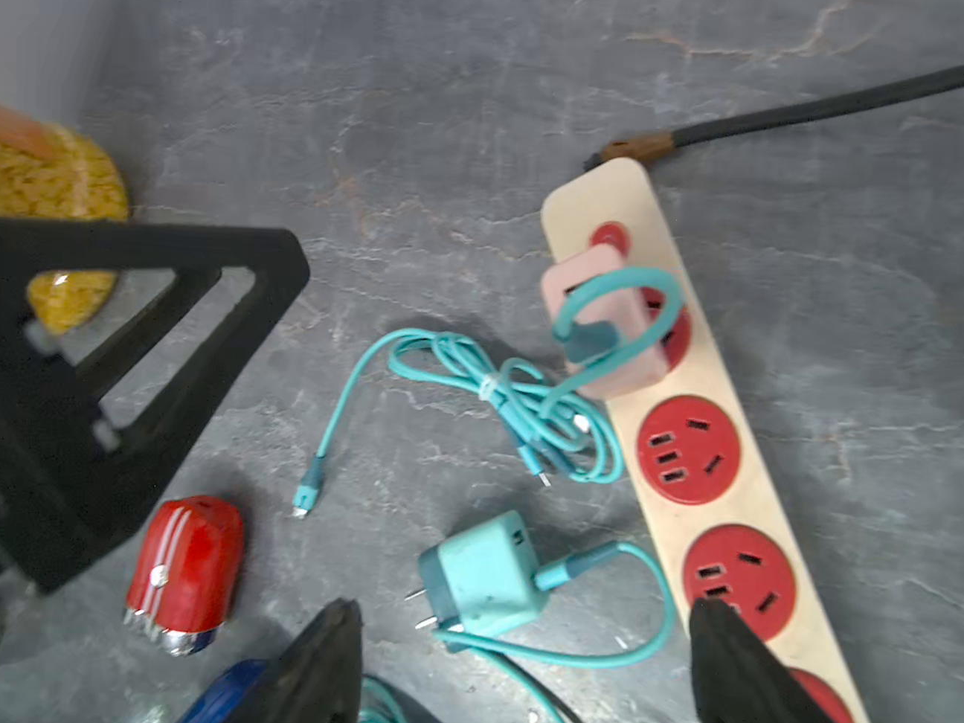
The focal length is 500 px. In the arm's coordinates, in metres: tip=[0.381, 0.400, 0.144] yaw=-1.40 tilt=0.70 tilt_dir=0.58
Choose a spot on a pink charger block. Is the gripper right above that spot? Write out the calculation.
Pink charger block: at (622, 309)
Spot straight below the gripper: (624, 516)
Gap right in the image ≈ 0.014 m
Gap up in the image ≈ 0.067 m
Image right, in the arm's axes = (cos(yaw), sin(yaw)) = (cos(-1.40), sin(-1.40)) = (0.170, -0.985)
Image up, in the arm's axes = (-sin(yaw), cos(yaw)) = (0.985, 0.170)
Move = gap right · image right + gap up · image up = 0.014 · (0.170, -0.985) + 0.067 · (0.985, 0.170) = (0.068, -0.002) m
Target = tip + move = (0.381, 0.400) + (0.068, -0.002) = (0.449, 0.398) m
Length of the move = √(0.068² + (-0.002)²) = 0.068 m
Lined up (within 0.02 m)? 0.068 ≥ 0.02, so no
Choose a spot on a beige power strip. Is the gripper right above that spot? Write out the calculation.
Beige power strip: at (611, 194)
Spot straight below the gripper: (624, 516)
Gap right in the image ≈ 0.004 m
Gap up in the image ≈ 0.123 m
Image right, in the arm's axes = (cos(yaw), sin(yaw)) = (cos(-1.40), sin(-1.40)) = (0.170, -0.985)
Image up, in the arm's axes = (-sin(yaw), cos(yaw)) = (0.985, 0.170)
Move = gap right · image right + gap up · image up = 0.004 · (0.170, -0.985) + 0.123 · (0.985, 0.170) = (0.122, 0.017) m
Target = tip + move = (0.381, 0.400) + (0.122, 0.017) = (0.503, 0.417) m
Length of the move = √(0.122² + 0.017²) = 0.123 m
Lined up (within 0.02 m)? 0.123 ≥ 0.02, so no
